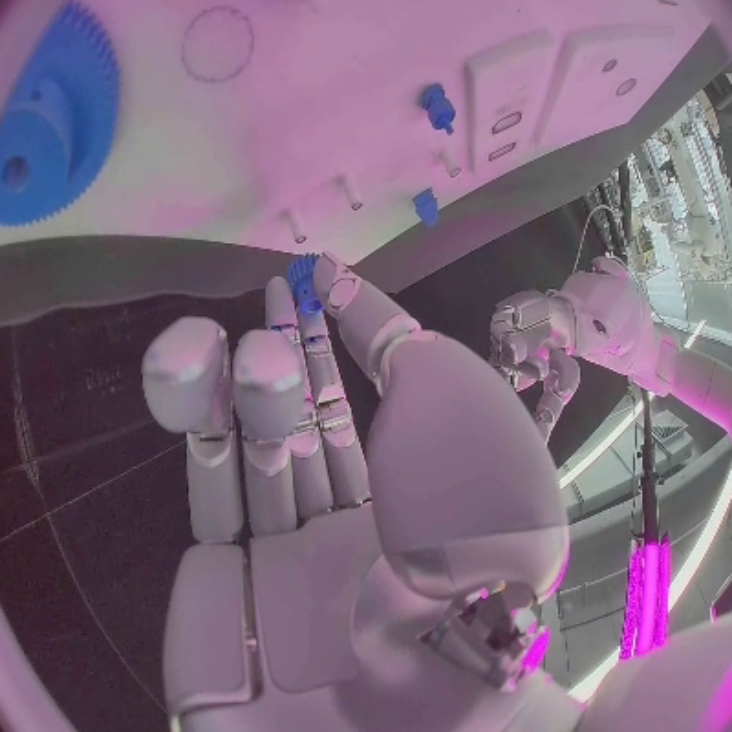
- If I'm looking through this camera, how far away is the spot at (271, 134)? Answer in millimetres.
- 88 millimetres.
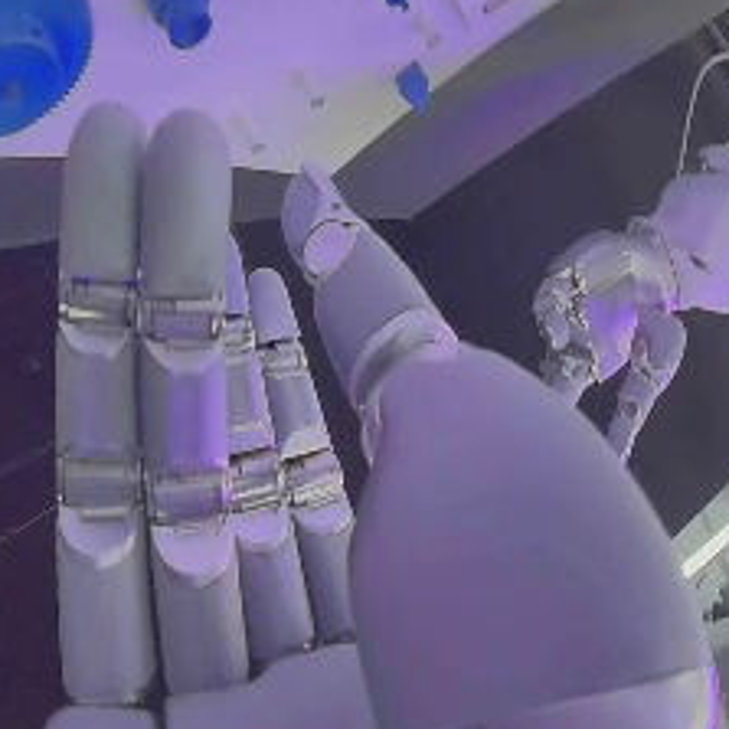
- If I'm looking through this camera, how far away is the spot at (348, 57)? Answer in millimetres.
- 240 millimetres.
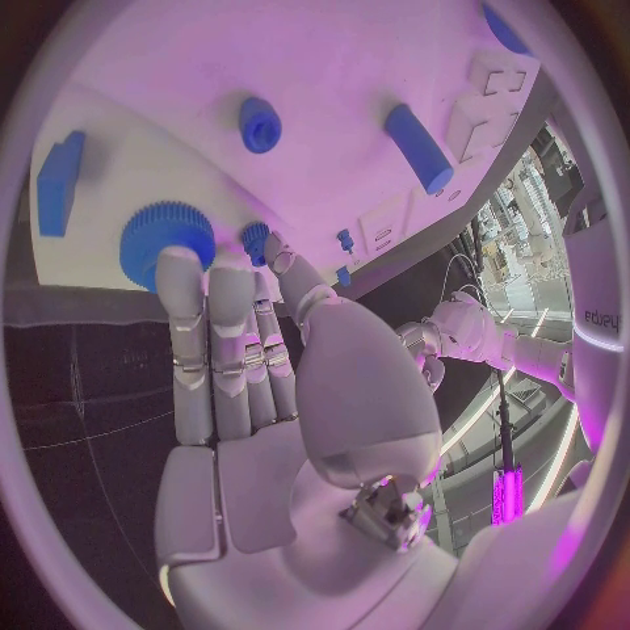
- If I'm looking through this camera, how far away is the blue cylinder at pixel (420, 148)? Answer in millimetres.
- 61 millimetres.
